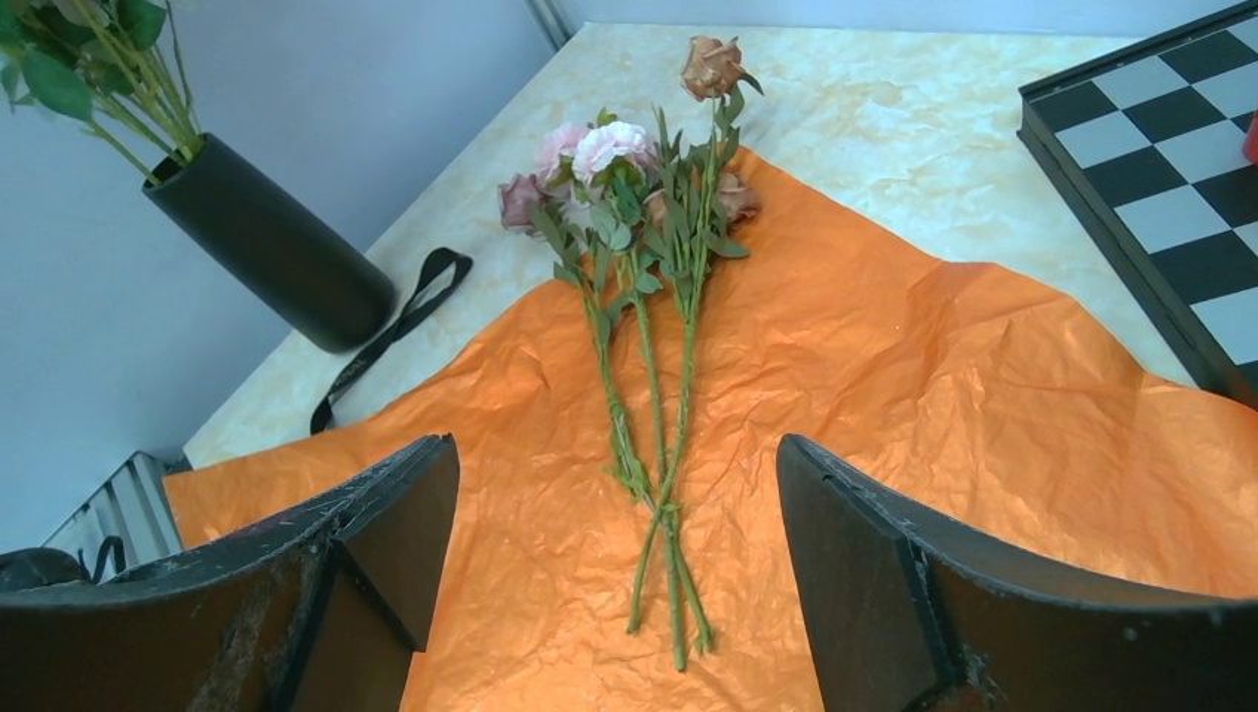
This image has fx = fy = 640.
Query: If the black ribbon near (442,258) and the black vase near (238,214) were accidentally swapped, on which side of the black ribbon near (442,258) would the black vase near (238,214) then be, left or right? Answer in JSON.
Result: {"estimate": "right"}
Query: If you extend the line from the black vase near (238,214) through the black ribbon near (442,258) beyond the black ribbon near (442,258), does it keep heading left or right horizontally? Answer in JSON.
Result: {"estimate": "right"}
